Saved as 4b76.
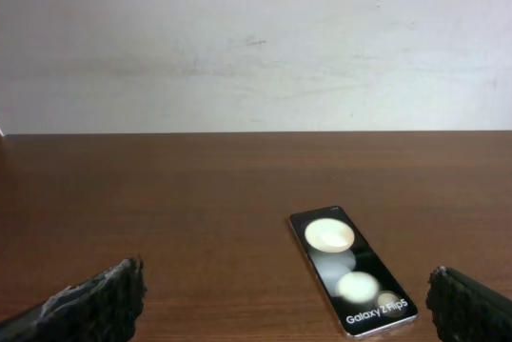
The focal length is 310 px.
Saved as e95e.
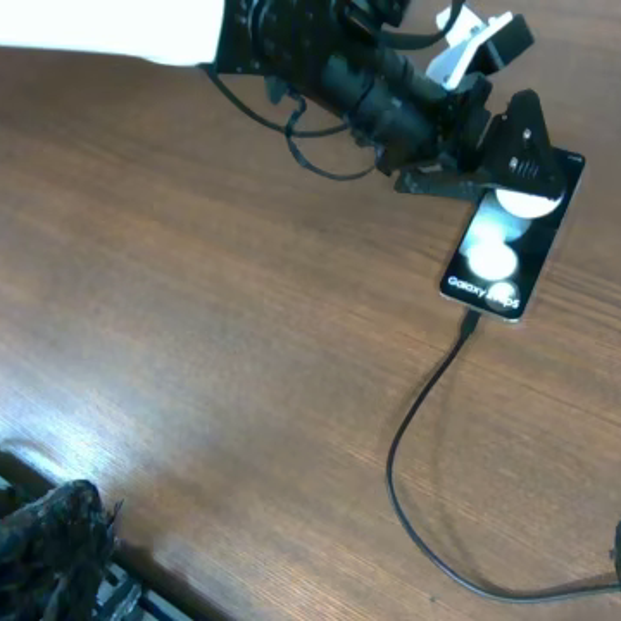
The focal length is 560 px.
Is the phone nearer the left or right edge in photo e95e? Right
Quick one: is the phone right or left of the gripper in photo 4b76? Right
